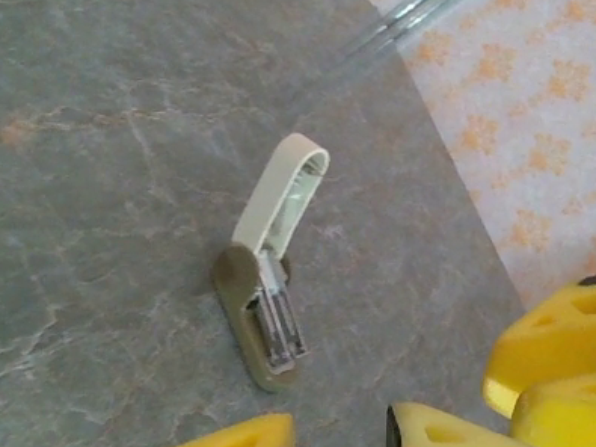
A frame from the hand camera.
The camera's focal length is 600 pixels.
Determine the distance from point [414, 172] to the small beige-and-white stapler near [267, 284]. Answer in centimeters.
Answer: About 34 centimetres
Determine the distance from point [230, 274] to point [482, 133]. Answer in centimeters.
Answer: About 57 centimetres
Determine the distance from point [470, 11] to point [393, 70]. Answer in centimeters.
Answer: About 17 centimetres
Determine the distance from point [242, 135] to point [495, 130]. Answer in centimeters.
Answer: About 48 centimetres
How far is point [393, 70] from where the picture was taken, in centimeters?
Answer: About 70 centimetres
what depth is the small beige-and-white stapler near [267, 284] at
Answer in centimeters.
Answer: About 27 centimetres
